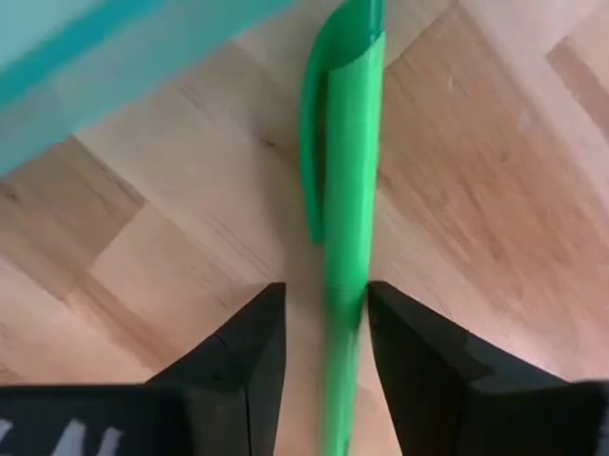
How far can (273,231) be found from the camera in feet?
0.349

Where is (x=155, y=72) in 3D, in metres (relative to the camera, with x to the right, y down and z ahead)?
(-0.034, -0.036, 0.093)

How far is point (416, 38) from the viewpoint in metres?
0.088

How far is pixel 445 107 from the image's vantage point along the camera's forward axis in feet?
0.306

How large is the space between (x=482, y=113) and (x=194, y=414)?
87mm

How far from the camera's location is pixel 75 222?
0.109 meters

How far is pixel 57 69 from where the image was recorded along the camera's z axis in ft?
0.308

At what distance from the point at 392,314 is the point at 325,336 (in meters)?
0.031

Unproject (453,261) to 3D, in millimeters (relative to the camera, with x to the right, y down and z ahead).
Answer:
(39, 9, 108)

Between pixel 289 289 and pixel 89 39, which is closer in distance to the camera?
pixel 89 39

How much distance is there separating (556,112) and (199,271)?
0.095 m

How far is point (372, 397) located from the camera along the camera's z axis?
12.7cm

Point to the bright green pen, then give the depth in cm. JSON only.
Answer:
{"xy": [343, 241], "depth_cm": 10.0}

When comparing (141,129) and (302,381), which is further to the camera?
(302,381)

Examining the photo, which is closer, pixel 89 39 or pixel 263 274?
pixel 89 39

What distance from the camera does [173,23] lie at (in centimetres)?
8.9

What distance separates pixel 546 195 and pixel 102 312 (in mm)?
123

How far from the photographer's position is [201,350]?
0.067m
